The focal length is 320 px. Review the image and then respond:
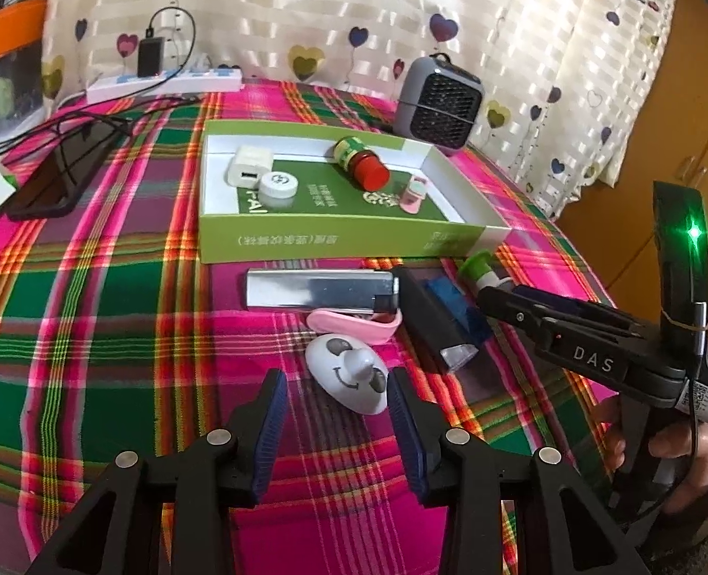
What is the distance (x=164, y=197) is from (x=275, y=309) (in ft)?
0.427

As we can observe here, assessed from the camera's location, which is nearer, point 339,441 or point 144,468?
point 144,468

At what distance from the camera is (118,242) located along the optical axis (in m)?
0.158

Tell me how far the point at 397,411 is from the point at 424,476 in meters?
0.030

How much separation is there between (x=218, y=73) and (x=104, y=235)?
375mm

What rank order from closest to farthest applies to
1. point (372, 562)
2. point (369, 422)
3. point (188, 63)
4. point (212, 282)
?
point (372, 562) < point (369, 422) < point (212, 282) < point (188, 63)

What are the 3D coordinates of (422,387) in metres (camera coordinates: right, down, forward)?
(0.037, 0.053, 0.161)

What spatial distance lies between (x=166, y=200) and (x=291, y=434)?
7.12 inches

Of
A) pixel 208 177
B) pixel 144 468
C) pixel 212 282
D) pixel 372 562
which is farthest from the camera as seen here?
pixel 208 177

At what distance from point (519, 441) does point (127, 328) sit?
22.6 cm

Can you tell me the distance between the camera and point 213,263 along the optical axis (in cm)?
17.1

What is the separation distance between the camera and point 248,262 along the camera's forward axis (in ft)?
0.588

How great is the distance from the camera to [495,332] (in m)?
0.208

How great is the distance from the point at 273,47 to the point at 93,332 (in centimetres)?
55.1

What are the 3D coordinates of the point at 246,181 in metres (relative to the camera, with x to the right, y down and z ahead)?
(-0.080, -0.081, 0.220)

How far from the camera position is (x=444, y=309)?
16.8 centimetres

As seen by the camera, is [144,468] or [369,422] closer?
[144,468]

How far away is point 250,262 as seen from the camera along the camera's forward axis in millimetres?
180

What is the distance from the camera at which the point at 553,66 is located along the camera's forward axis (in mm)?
514

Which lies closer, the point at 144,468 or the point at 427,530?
the point at 144,468

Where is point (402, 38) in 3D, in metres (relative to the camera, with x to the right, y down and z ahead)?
(0.105, -0.489, 0.476)

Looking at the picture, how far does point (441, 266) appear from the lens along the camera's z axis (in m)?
0.235

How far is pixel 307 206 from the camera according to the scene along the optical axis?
229mm
